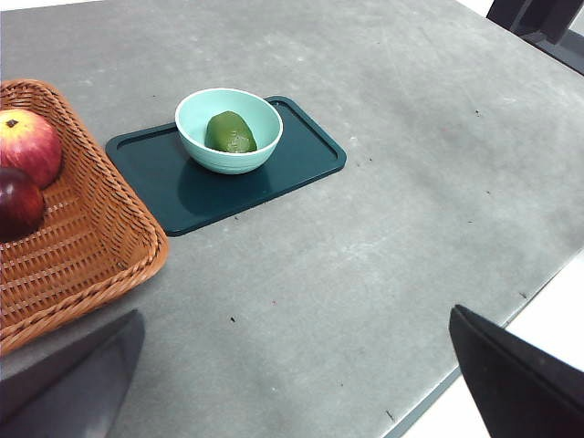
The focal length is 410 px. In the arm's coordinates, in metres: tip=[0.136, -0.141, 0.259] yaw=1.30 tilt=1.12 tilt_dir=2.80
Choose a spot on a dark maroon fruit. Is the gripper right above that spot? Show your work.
Dark maroon fruit: at (18, 203)
Spot straight below the gripper: below the picture
Gap right in the picture ≈ -0.217 m
Gap up in the picture ≈ 0.191 m
Picture right, in the arm's axes = (cos(yaw), sin(yaw)) = (cos(1.30), sin(1.30)) = (0.267, 0.964)
Picture up, in the arm's axes = (-sin(yaw), cos(yaw)) = (-0.964, 0.267)
Move = gap right × picture right + gap up × picture up = -0.217 × (0.267, 0.964) + 0.191 × (-0.964, 0.267) = (-0.242, -0.158) m
New position = tip + move = (0.136, -0.141) + (-0.242, -0.158) = (-0.106, -0.299) m
Distance to move = √((-0.242)² + (-0.158)²) = 0.289 m
Lined up (within 0.02 m)? 0.289 ≥ 0.02, so no
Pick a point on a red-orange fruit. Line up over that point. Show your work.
Red-orange fruit: at (27, 147)
Spot straight below the gripper: below the picture
Gap right in the picture ≈ -0.228 m
Gap up in the picture ≈ 0.246 m
Picture right, in the arm's axes = (cos(yaw), sin(yaw)) = (cos(1.30), sin(1.30)) = (0.267, 0.964)
Picture up, in the arm's axes = (-sin(yaw), cos(yaw)) = (-0.964, 0.267)
Move = gap right × picture right + gap up × picture up = -0.228 × (0.267, 0.964) + 0.246 × (-0.964, 0.267) = (-0.298, -0.154) m
New position = tip + move = (0.136, -0.141) + (-0.298, -0.154) = (-0.162, -0.295) m
Distance to move = √((-0.298)² + (-0.154)²) = 0.335 m
Already lined up (within 0.02 m)? 0.335 ≥ 0.02, so no
